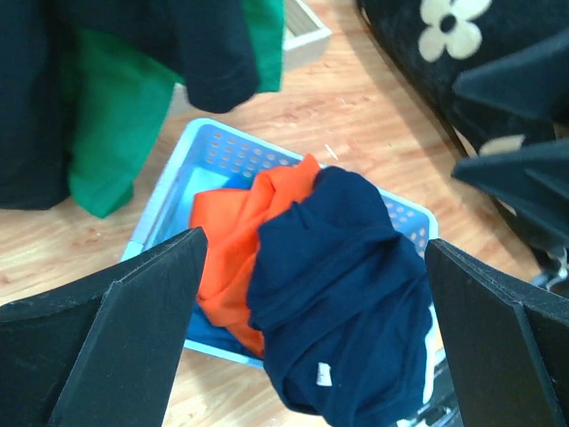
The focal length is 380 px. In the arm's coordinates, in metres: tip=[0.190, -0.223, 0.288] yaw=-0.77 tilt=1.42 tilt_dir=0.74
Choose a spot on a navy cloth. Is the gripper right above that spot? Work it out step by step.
Navy cloth: pixel (340, 296)
Going straight down, the gripper lands at: (217, 337)
Error right in the image ≈ 0.061 m
Error up in the image ≈ 0.015 m
Image right, in the arm's axes = (cos(yaw), sin(yaw)) = (cos(-0.77), sin(-0.77)) = (0.718, -0.696)
Image up, in the arm's axes = (-sin(yaw), cos(yaw)) = (0.696, 0.718)
Move = error right * image right + error up * image up = 0.061 * (0.718, -0.696) + 0.015 * (0.696, 0.718) = (0.054, -0.032) m
Goal = tip + move = (0.190, -0.223) + (0.054, -0.032) = (0.244, -0.255) m
Length of the move = sqrt(0.054^2 + (-0.032)^2) = 0.063 m
Lined up (within 0.02 m)? 0.063 >= 0.02, so no
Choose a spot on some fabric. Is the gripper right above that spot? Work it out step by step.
Fabric: pixel (229, 215)
Going straight down, the gripper lands at: (217, 337)
Error right in the image ≈ -0.008 m (measured in the arm's xy plane; from this camera angle, the point appears right of the landing spot)
Error up in the image ≈ 0.108 m
Image right, in the arm's axes = (cos(yaw), sin(yaw)) = (cos(-0.77), sin(-0.77)) = (0.718, -0.696)
Image up, in the arm's axes = (-sin(yaw), cos(yaw)) = (0.696, 0.718)
Move = error right * image right + error up * image up = -0.008 * (0.718, -0.696) + 0.108 * (0.696, 0.718) = (0.069, 0.083) m
Goal = tip + move = (0.190, -0.223) + (0.069, 0.083) = (0.259, -0.140) m
Length of the move = sqrt(0.069^2 + 0.083^2) = 0.108 m
Lined up (within 0.02 m)? 0.108 >= 0.02, so no
